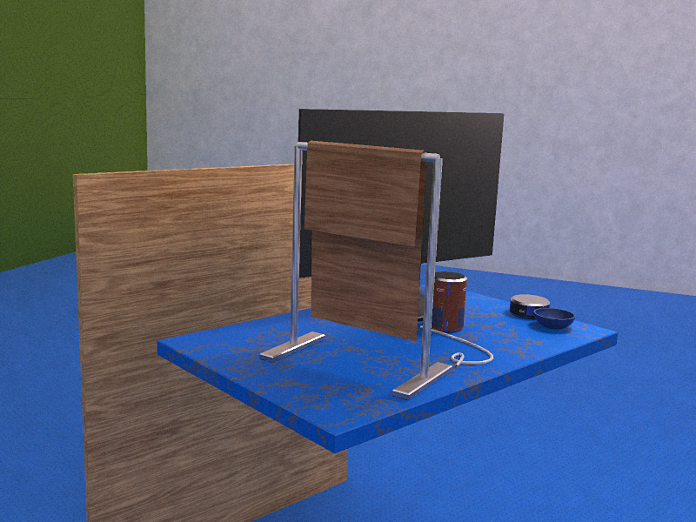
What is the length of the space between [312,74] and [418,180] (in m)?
4.253

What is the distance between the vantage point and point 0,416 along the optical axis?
265.5 centimetres

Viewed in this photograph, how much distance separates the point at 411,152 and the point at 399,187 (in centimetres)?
5.8

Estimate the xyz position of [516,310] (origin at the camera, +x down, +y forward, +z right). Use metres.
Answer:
(0.107, 1.653, 0.365)

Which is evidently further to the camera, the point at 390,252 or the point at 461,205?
the point at 461,205

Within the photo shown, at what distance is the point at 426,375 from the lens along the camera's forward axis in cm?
125.0

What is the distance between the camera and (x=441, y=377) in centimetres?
128.1

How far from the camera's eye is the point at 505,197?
4975 mm

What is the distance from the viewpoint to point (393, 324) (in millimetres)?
1288

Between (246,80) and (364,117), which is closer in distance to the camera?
(364,117)

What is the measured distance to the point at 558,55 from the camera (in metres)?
4.697

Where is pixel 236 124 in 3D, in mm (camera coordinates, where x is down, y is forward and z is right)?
(-989, 5542, -812)

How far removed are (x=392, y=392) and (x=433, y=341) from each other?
0.969ft

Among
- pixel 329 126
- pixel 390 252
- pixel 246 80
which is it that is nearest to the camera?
pixel 390 252

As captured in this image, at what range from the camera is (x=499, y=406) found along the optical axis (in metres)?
2.910

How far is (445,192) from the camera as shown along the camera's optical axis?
167.0 centimetres

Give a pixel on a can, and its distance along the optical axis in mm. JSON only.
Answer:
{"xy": [449, 301], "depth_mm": 1512}

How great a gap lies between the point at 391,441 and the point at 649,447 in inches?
34.93
